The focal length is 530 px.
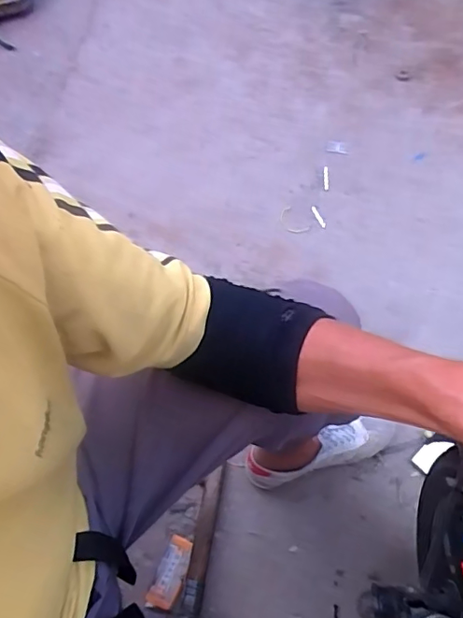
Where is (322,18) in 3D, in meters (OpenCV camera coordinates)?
(0.211, -0.671, 1.279)

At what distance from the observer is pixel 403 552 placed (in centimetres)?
85.4

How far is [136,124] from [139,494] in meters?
0.943

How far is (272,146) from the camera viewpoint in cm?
116.6

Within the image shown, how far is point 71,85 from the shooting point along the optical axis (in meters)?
1.276

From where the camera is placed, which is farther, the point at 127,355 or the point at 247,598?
the point at 247,598

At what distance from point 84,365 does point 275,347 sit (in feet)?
0.499

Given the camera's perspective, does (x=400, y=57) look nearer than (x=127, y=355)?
No

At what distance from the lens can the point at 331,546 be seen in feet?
2.839

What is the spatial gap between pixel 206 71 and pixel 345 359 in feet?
3.556

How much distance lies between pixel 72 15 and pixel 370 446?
1204 millimetres

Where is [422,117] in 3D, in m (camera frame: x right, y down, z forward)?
(0.414, -0.412, 1.182)

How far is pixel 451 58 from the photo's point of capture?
1.236 m

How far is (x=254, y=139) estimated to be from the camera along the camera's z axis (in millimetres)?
1173

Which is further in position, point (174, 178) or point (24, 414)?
point (174, 178)

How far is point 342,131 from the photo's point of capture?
3.853 ft

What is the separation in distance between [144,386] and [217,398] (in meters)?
0.071

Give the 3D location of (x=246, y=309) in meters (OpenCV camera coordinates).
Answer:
(0.012, 0.002, 0.415)

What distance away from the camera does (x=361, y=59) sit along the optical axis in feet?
4.076

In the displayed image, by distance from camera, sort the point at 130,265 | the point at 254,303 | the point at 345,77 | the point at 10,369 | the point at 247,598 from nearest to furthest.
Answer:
the point at 10,369 → the point at 130,265 → the point at 254,303 → the point at 247,598 → the point at 345,77

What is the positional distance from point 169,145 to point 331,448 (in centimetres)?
75.1

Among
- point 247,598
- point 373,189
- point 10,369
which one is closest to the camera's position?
point 10,369

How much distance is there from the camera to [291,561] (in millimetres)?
855
